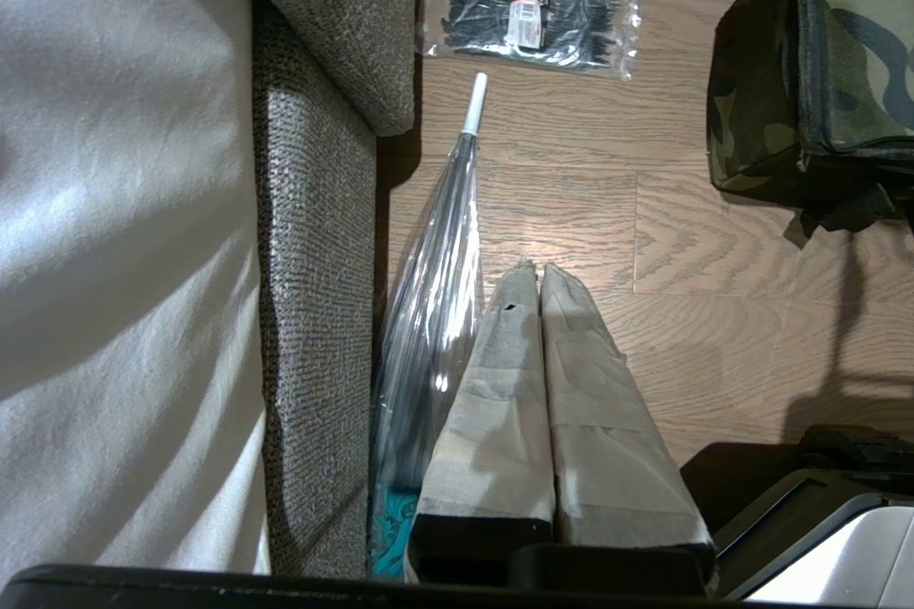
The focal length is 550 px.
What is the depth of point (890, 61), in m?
0.42
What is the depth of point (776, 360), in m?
0.59
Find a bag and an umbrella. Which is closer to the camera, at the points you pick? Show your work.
Bag: at (868, 90), depth ≈ 42.1 cm
Umbrella: at (428, 333), depth ≈ 54.9 cm
Comparison: 42.1 < 54.9
Answer: bag
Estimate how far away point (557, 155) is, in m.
0.60
